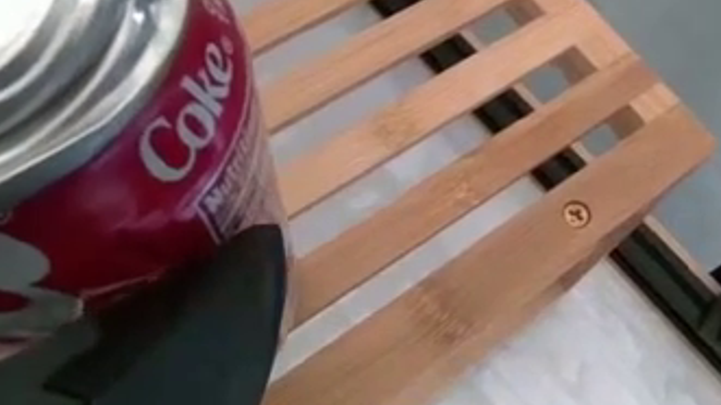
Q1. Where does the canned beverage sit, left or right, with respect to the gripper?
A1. left

